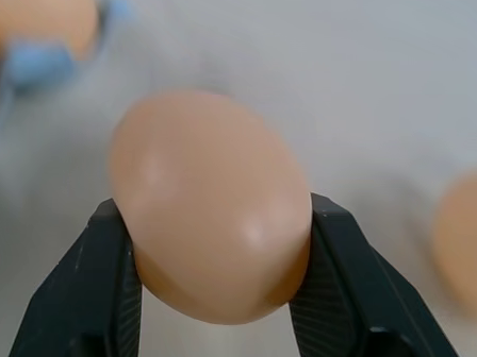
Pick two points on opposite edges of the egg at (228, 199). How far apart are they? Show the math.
True size ≈ 3.4 cm
Edges: (128, 232), (303, 175)
Size in pixels = sqrt((303 - 128)^2 + (232 - 175)^2) = 184 px
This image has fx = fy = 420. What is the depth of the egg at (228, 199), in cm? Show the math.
Distance = focal length * true size / size in pixels = 420 * 3.4 / 184 = 7.8 cm
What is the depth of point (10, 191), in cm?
13.3
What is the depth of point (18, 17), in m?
0.138
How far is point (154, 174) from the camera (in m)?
0.073
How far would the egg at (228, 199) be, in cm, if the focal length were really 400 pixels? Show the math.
Distance = focal length * true size / size in pixels = 400 * 3.4 / 184 = 7.4 cm
